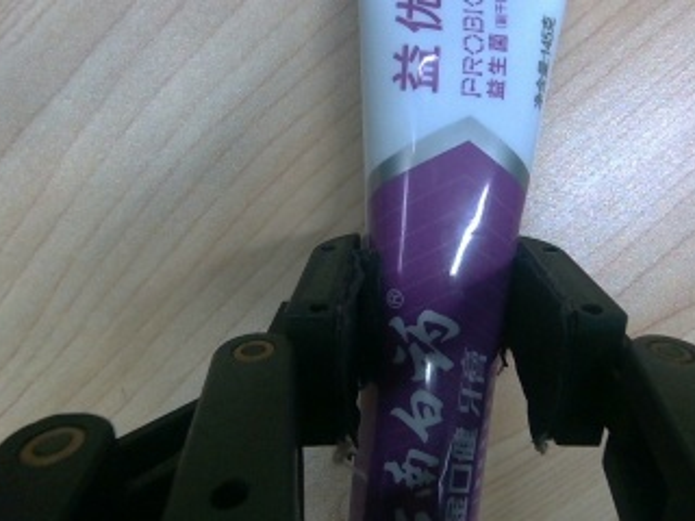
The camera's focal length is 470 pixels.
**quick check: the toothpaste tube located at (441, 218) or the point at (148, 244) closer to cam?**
toothpaste tube located at (441, 218)

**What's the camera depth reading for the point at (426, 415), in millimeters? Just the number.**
77

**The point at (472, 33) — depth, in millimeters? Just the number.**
70

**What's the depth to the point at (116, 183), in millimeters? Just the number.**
111

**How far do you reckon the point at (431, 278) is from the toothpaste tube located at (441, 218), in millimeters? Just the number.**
10

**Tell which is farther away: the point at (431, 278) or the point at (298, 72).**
point at (298, 72)

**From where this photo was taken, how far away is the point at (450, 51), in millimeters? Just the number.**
70

